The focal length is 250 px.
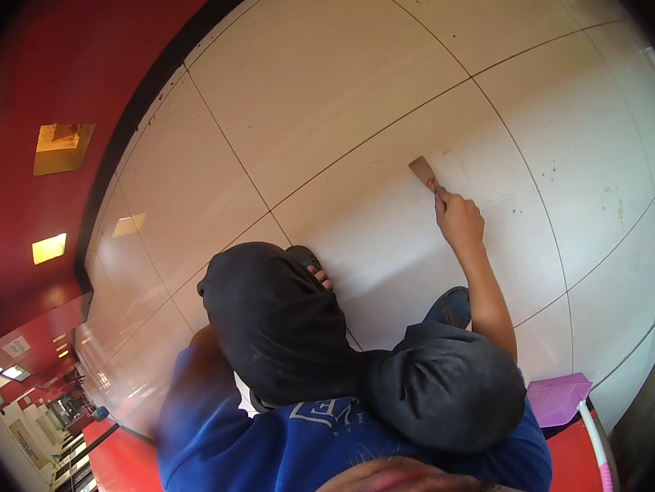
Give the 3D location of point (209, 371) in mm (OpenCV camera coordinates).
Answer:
(-173, 186, 308)

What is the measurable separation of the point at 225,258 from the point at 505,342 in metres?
0.440

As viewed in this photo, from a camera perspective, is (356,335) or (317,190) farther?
(356,335)

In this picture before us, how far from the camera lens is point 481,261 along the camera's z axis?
0.356 meters

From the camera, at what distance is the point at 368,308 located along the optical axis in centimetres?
60.6

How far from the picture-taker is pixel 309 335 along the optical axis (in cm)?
27.4

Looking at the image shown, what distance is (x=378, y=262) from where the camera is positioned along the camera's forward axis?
57.0cm

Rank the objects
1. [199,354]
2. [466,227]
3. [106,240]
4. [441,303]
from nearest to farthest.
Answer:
[199,354]
[466,227]
[441,303]
[106,240]

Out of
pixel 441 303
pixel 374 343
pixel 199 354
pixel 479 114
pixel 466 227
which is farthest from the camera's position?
pixel 374 343

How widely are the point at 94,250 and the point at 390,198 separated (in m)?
1.664

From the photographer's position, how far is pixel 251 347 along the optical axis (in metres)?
0.243

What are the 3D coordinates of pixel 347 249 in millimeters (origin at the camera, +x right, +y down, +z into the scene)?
(46, 7, 586)

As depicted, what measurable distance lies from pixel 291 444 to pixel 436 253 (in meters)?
0.478

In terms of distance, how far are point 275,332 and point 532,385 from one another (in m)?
0.880

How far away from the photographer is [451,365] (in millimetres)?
206

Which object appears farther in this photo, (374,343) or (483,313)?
(374,343)

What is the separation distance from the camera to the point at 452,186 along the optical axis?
49.2 cm

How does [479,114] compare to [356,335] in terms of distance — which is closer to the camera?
[479,114]

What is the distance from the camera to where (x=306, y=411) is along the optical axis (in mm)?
241

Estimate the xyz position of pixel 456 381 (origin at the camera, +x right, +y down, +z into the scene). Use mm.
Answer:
(117, 122, 180)

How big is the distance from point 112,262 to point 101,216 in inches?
11.96

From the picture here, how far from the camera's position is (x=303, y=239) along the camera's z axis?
0.614m

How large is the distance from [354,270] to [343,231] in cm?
9.7
